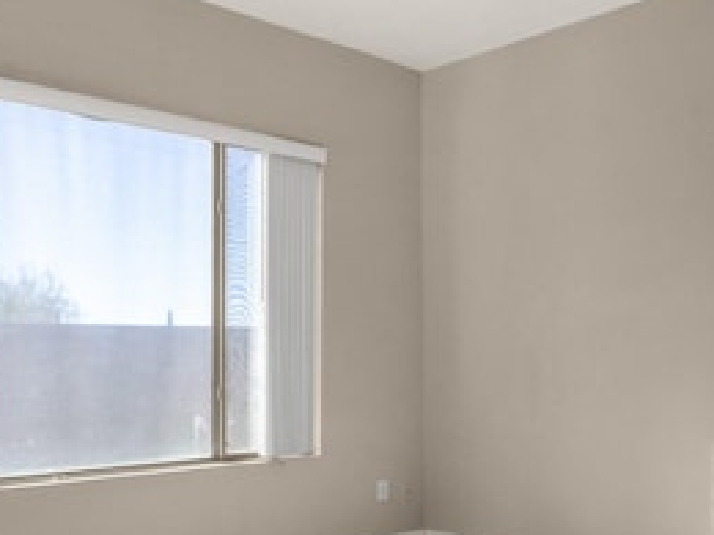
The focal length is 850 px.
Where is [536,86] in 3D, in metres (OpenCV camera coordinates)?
(1.02, -1.00, 4.77)

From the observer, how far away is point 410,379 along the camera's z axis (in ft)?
17.2

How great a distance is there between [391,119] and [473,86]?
1.78 ft

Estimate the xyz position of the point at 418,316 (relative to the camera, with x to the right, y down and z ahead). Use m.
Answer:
(0.41, 0.32, 5.34)

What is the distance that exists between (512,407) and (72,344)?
7.57 feet

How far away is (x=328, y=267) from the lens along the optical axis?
4942 mm

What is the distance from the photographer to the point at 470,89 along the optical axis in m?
5.17

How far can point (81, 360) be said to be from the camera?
409cm

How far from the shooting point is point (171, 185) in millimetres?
4452

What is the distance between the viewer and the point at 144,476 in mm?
4134

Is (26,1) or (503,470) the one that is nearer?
(26,1)

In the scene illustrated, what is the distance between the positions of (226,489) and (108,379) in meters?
0.81

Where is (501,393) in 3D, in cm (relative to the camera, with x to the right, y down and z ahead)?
(84, 73, 481)

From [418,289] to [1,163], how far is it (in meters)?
2.44

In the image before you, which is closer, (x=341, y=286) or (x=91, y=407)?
(x=91, y=407)

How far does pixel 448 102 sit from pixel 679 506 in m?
2.75

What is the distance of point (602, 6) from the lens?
4371 mm

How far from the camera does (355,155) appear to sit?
513 centimetres

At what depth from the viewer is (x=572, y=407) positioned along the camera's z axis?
4.42 meters

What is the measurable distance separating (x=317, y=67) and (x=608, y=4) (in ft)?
5.37
